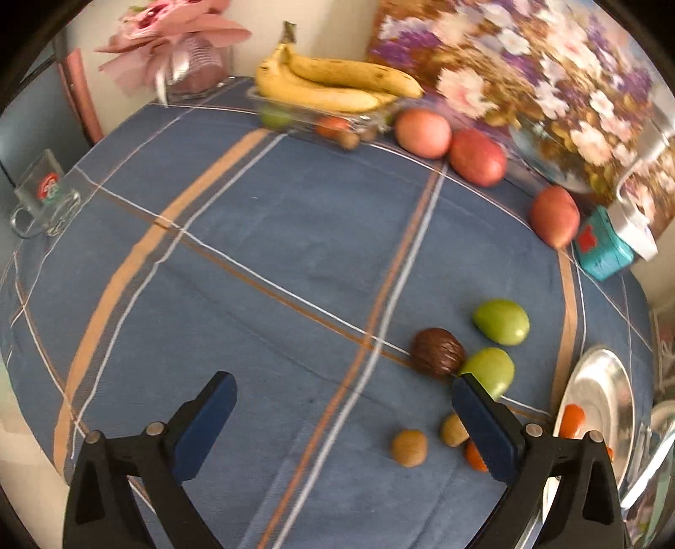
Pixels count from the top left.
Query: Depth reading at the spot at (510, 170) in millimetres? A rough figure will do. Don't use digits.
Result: two hundred eighty-nine millimetres
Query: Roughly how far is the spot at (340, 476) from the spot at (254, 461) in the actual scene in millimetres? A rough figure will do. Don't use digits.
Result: fifty-nine millimetres
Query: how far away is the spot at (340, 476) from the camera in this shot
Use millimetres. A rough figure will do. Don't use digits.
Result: one hundred forty-five millimetres
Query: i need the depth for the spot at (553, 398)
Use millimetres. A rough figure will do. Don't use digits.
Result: one hundred seventy-seven millimetres
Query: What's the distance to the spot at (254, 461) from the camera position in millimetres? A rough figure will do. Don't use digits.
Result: one hundred forty-two millimetres
